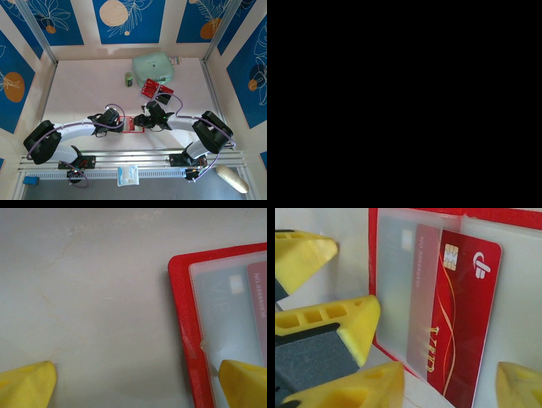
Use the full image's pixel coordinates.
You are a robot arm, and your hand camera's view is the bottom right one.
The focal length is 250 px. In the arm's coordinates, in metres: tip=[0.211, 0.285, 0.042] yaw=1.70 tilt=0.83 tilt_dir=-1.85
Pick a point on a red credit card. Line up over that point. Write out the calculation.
Red credit card: at (463, 322)
Spot straight below the gripper: (495, 350)
Error right in the image ≈ -0.017 m
Error up in the image ≈ 0.010 m
Image right, in the arm's axes = (cos(yaw), sin(yaw)) = (cos(1.70), sin(1.70)) = (-0.129, 0.992)
Image up, in the arm's axes = (-sin(yaw), cos(yaw)) = (-0.992, -0.129)
Move = error right * image right + error up * image up = -0.017 * (-0.129, 0.992) + 0.010 * (-0.992, -0.129) = (-0.008, -0.018) m
Target = tip + move = (0.211, 0.285) + (-0.008, -0.018) = (0.203, 0.267) m
Distance to move = sqrt((-0.008)^2 + (-0.018)^2) = 0.01970 m
Already lined up (within 0.02 m)? 0.01970 < 0.02, so yes
